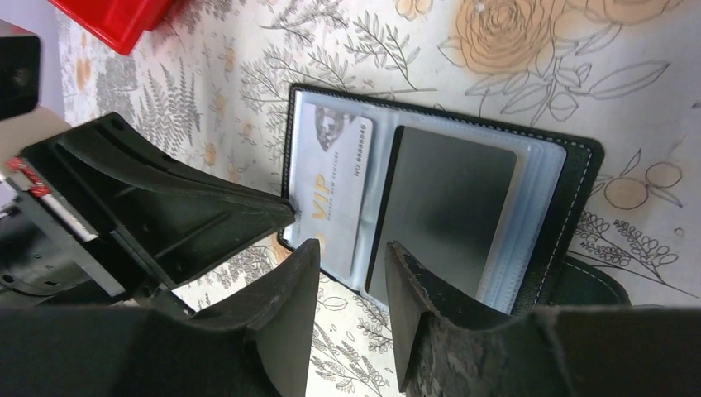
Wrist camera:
Prompt: If the white card located at column 334, row 136 and the grey credit card located at column 451, row 173 swapped places, on which side of the grey credit card located at column 451, row 173 would the white card located at column 334, row 136 then be in the image, left or right?
Response: Right

Prompt: Suppose the grey credit card located at column 451, row 173 stays put and the gripper edges left from the camera's view. Does the gap between them shrink?
Response: No

